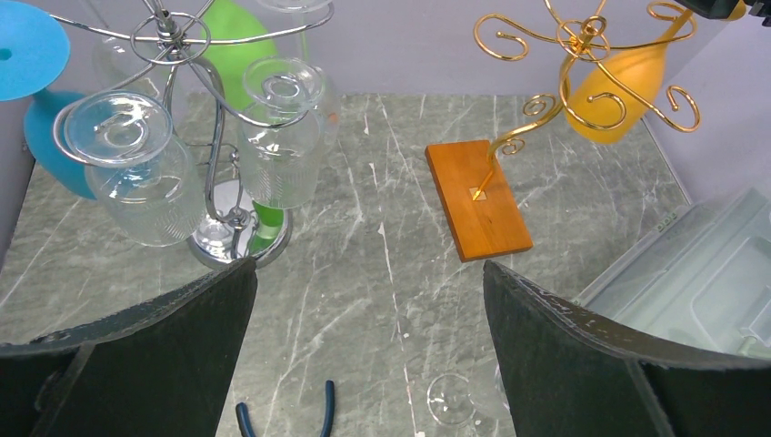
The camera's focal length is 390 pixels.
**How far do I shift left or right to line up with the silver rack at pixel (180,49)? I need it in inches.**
6.0 in left

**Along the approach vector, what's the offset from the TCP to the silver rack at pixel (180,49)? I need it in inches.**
about 8.1 in

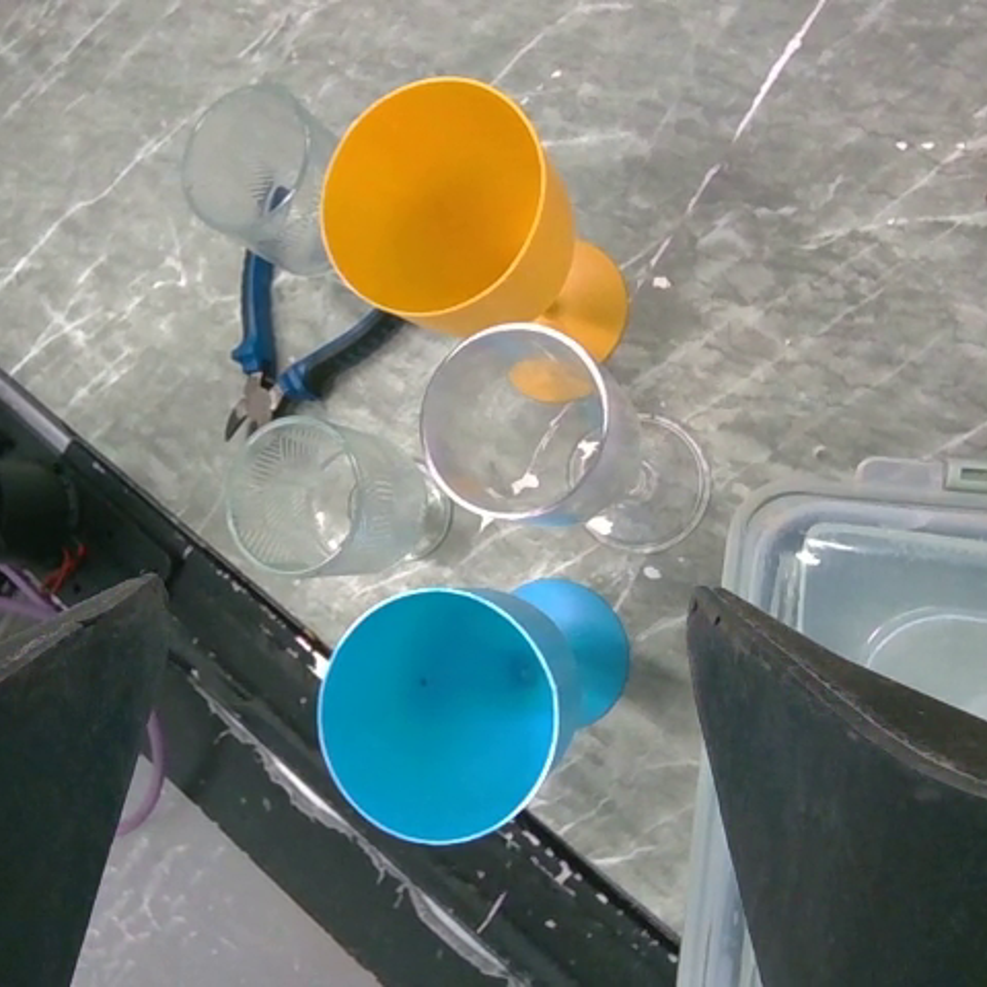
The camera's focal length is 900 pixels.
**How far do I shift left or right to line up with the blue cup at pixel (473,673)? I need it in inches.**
0.5 in right

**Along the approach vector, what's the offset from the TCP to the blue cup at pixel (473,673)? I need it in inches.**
about 4.2 in

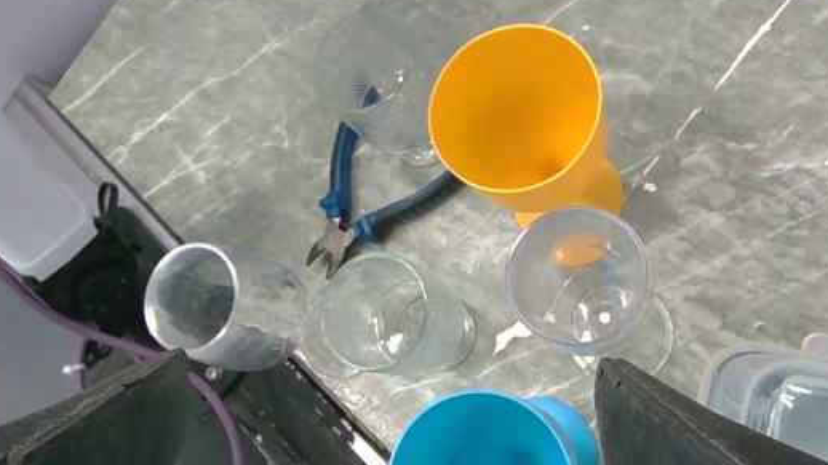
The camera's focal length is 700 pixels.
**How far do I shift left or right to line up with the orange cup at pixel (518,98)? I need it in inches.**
2.4 in right

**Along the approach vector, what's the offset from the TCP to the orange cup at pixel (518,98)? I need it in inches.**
about 9.4 in

